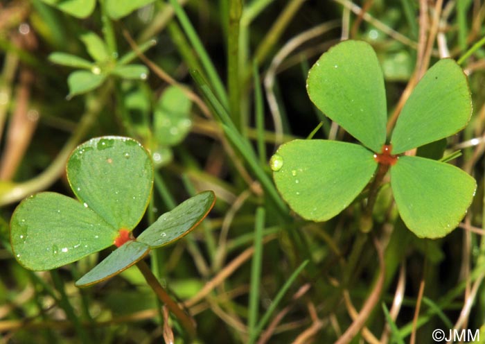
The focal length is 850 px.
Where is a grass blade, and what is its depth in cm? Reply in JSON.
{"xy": [256, 269], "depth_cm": 11.2}
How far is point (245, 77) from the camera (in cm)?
14.2
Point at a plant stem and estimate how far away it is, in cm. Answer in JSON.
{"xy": [167, 299], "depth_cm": 9.9}
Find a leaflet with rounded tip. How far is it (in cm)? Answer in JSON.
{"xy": [351, 91], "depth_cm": 9.5}
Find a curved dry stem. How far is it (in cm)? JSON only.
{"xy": [224, 274], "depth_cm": 12.1}
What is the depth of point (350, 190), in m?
0.09
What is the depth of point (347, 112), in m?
0.09
